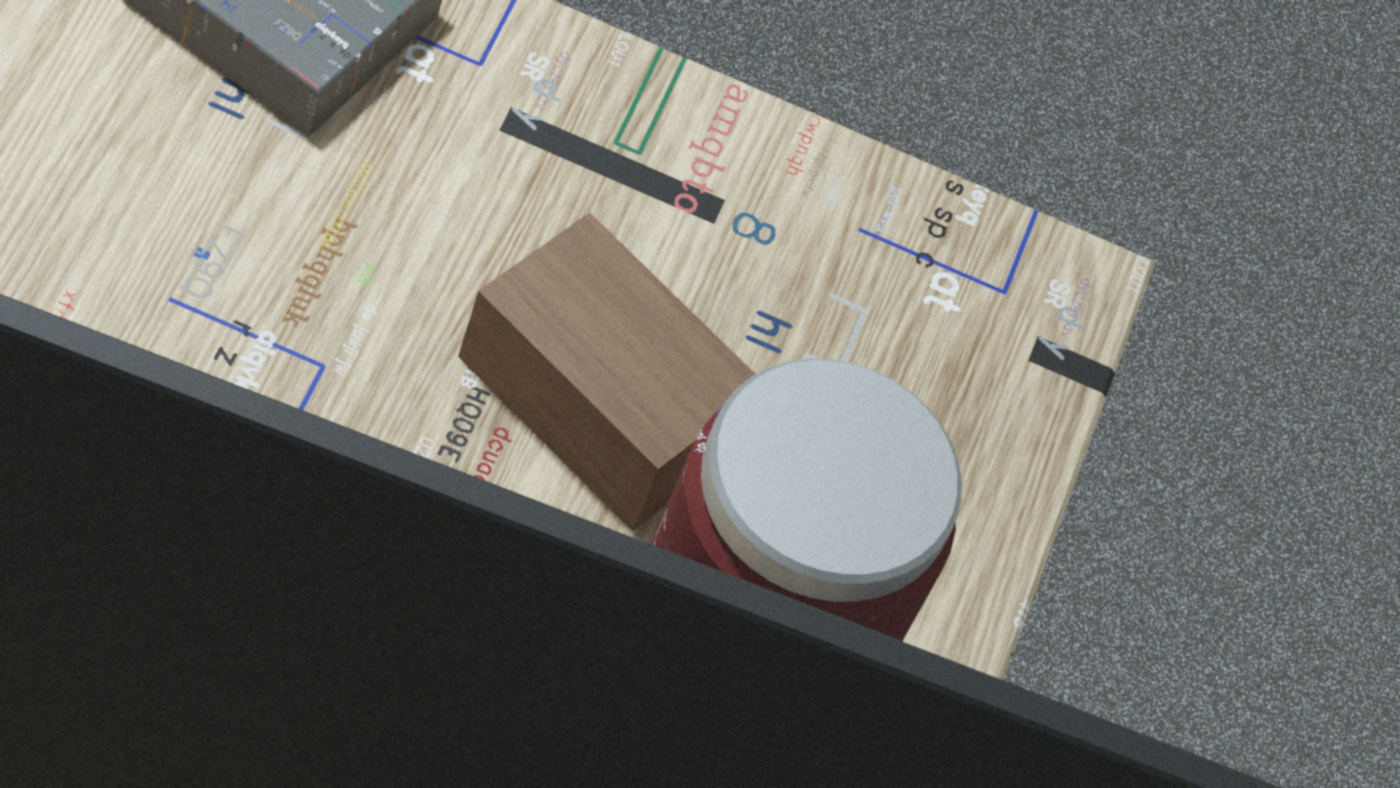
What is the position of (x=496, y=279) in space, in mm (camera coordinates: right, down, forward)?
(-67, -38, 1256)

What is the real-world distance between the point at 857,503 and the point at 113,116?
1.106 ft

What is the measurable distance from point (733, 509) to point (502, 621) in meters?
0.329

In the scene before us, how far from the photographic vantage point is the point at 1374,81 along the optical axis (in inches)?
102.39

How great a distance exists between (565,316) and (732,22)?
1271mm

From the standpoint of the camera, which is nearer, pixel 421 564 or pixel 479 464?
pixel 421 564

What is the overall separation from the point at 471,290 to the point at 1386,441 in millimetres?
1255

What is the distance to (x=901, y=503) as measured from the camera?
44.06 inches

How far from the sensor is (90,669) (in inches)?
33.46

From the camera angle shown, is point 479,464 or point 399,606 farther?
point 479,464

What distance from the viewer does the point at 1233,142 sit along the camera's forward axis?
254.5 cm

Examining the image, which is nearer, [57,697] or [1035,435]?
[57,697]

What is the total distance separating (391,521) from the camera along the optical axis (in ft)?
2.502

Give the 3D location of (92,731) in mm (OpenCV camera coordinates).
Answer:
(-139, 77, 873)

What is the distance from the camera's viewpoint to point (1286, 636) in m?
2.347

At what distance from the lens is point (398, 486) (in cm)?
75.1

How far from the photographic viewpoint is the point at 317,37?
1309 millimetres
